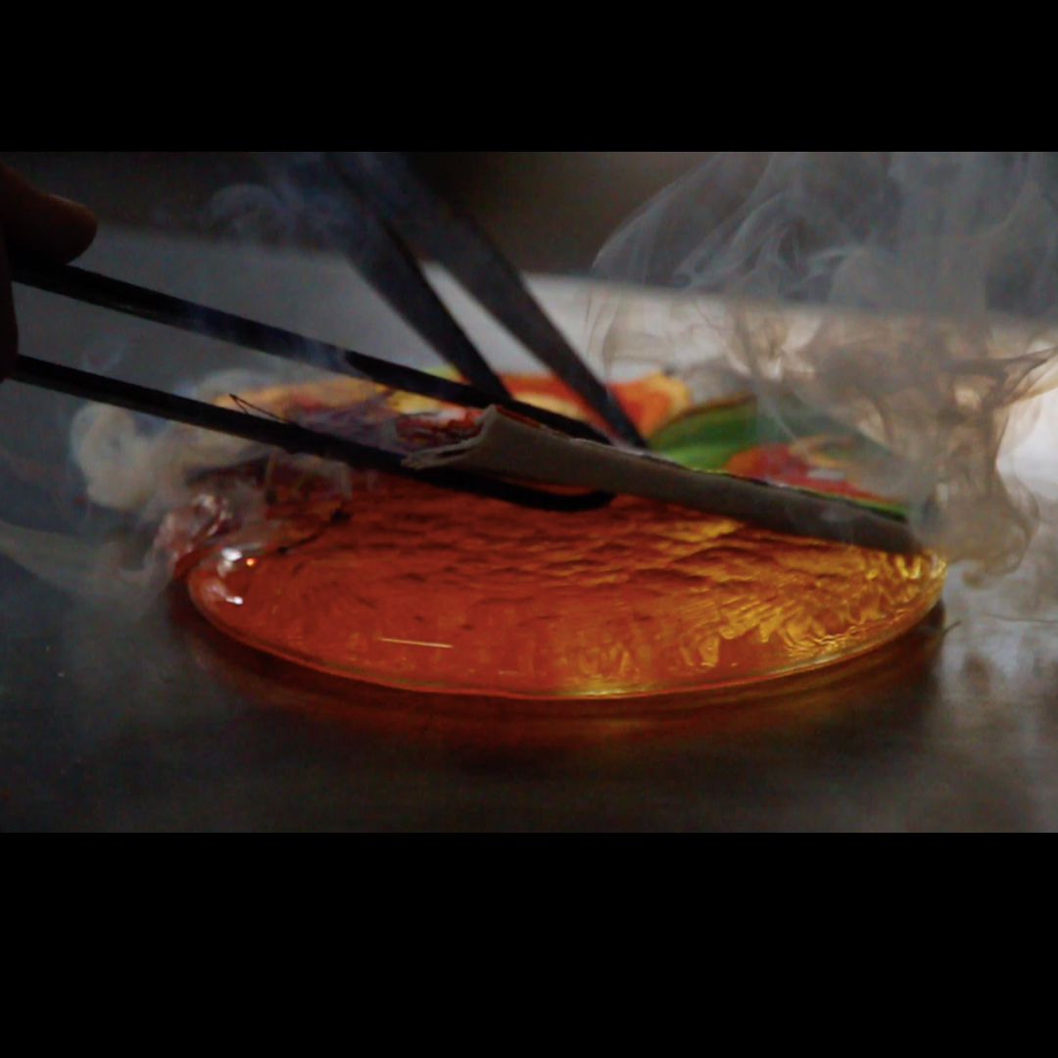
The spot at (82,535) and the spot at (798,622): which of them is farther from the lens?
The spot at (82,535).
How far is the spot at (250,808) from me, looking through this camera?
About 0.442 m.
Estimate the real-world distance between the spot at (250,808) and the molten glass at (545,593).
0.120 m or so.
dist the spot at (550,788) to the spot at (82,535)?
roughly 0.240 m
Depth estimate for the spot at (550,788), please.
0.450 m from the camera.
Give me the depth of the molten glass at (545,593).
0.523 m from the camera.
